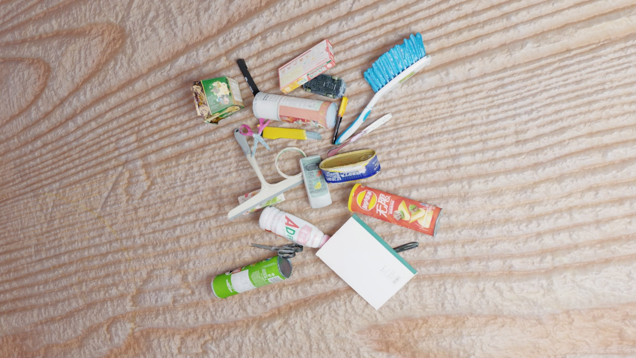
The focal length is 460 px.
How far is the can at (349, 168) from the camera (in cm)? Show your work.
Opposite edges: (322, 172), (378, 161)
Real span parallel to the image plane ≈ 14.1 cm
Apparent span = √((378 - 322)² + (172 - 161)²) = 57 px
Depth = focal length × real span / apparent span = 460 × 14.1 / 57 = 113.8 cm
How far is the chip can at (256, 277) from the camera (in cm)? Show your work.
Opposite edges: (212, 290), (291, 263)
Real span parallel to the image plane ≈ 23.0 cm
Apparent span = √((291 - 212)² + (290 - 263)²) = 83 px
Depth = focal length × real span / apparent span = 460 × 23.0 / 83 = 127.5 cm
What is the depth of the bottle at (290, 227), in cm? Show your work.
Opposite edges: (260, 214), (325, 242)
Real span parallel to the image plane ≈ 18.6 cm
Apparent span = √((325 - 260)² + (242 - 214)²) = 71 px
Depth = focal length × real span / apparent span = 460 × 18.6 / 71 = 120.5 cm
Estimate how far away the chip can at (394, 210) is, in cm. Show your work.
Opposite edges: (349, 195), (439, 223)
Real span parallel to the image plane ≈ 22.2 cm
Apparent span = √((439 - 349)² + (223 - 195)²) = 94 px
Depth = focal length × real span / apparent span = 460 × 22.2 / 94 = 108.6 cm
